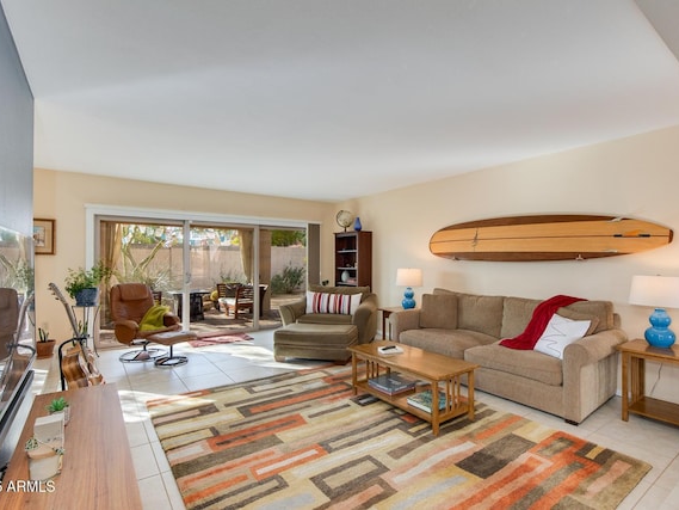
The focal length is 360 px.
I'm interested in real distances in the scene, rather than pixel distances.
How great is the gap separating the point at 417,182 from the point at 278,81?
10.8ft

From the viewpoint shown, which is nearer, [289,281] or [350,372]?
[350,372]

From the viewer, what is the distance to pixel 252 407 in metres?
3.10

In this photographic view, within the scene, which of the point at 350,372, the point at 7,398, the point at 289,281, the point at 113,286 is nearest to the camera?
the point at 7,398

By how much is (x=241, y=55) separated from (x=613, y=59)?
6.79 ft

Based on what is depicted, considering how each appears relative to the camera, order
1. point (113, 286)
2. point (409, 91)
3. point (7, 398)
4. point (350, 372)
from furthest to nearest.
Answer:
point (113, 286), point (350, 372), point (409, 91), point (7, 398)

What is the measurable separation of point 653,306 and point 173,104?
13.0ft

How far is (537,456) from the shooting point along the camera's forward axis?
232cm

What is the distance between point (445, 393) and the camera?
2.99 m

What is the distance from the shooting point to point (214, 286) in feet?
19.7

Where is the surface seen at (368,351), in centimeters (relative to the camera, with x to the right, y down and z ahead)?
(27, 90, 338)

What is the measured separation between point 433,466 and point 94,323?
15.5ft

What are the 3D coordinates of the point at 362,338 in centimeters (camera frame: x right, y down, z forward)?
(29, 106, 461)

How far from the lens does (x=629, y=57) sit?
197cm

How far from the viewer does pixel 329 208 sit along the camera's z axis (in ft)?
23.0

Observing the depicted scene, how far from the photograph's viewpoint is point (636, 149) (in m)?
3.17

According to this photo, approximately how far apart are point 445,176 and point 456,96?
2.44 meters

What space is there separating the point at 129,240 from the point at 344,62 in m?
4.55

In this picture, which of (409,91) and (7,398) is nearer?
(7,398)

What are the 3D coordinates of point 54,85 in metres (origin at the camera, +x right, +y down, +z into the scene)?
(-1.83, -1.09, 2.40)

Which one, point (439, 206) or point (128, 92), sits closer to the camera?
point (128, 92)

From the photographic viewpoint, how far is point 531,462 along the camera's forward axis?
7.39ft

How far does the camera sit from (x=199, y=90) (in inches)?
96.1
